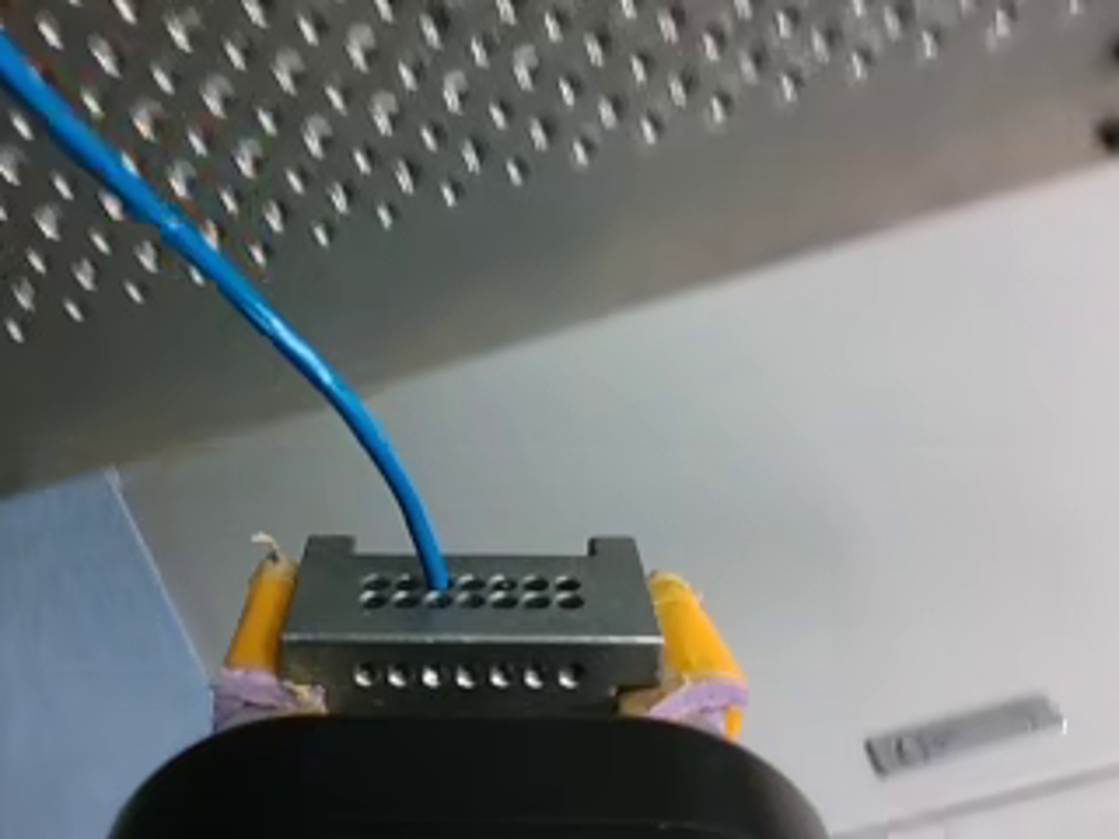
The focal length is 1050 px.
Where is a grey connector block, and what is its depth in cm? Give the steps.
Position in the image: (466, 655)
Endpoints: (285, 623), (659, 628)
Size in pixels = √((659 - 285)² + (628 - 623)²) = 374 px
Physical size ≈ 4.0 cm
Depth = focal length × physical size / size in pixels = 1050 × 4.0 / 374 = 11.2 cm
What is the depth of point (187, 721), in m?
0.596
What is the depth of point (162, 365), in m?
0.343
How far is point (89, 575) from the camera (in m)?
0.557
